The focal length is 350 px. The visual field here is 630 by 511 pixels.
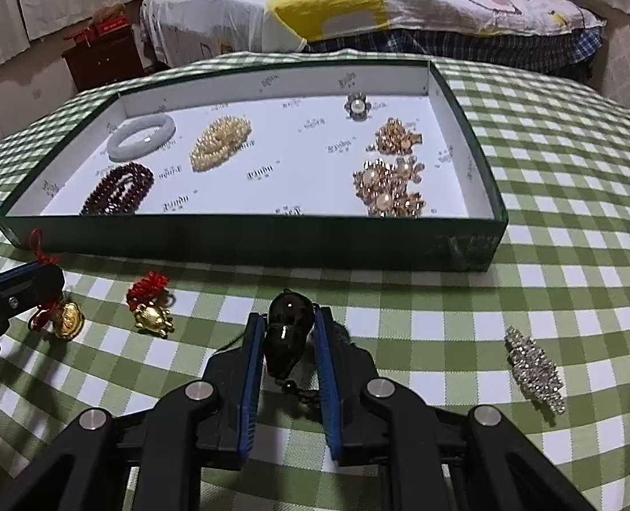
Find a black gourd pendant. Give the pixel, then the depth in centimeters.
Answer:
(289, 331), 11.3 centimeters

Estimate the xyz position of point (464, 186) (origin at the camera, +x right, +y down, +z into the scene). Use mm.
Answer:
(90, -40, 194)

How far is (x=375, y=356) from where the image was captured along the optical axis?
138 mm

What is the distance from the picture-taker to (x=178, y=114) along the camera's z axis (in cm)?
31.3

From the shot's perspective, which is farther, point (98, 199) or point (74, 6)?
point (74, 6)

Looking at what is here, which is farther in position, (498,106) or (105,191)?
(498,106)

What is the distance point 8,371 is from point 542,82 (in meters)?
0.625

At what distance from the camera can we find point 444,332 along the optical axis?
0.464 feet

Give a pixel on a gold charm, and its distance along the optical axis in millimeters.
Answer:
(67, 317), 149 millimeters

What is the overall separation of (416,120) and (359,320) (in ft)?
0.602

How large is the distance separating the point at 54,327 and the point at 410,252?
0.186m

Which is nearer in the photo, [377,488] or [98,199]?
[377,488]

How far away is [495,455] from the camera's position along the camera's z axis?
5.4 cm

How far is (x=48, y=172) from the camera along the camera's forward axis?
0.235 meters

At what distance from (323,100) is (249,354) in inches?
10.40

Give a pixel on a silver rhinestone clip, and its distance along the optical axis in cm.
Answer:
[535, 368], 11.8 cm

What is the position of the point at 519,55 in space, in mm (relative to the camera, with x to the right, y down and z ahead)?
(580, -537, 733)

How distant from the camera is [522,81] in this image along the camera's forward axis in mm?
368

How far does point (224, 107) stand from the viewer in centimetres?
30.9

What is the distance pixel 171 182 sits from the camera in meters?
0.232
